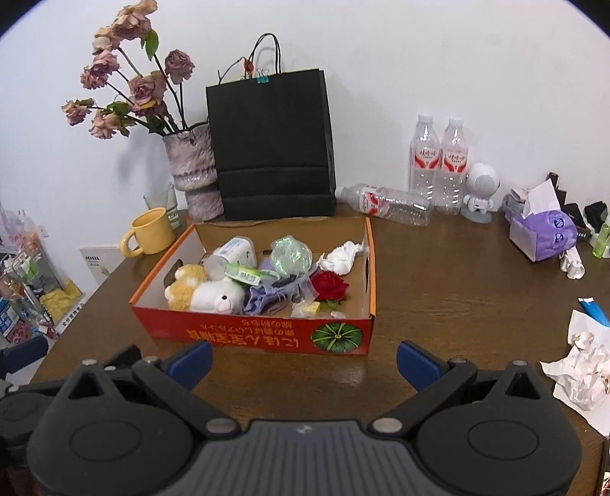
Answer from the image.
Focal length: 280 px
Operator: At what distance from the camera does the spot at (230, 83) appear in centimeters? No need to be exact.
Robot: 47 centimetres
Operator: What's the distance to the spot at (186, 234) from the camera position in centimeters? No need to be exact.
Robot: 49 centimetres
Operator: Is the spot at (424, 226) at less than 20 centimetres from the camera? Answer yes or no.
Robot: No
Operator: Compute the depth of the spot at (247, 88) in camera coordinates. Give it in centimeters. No need to be exact.
Robot: 47 centimetres
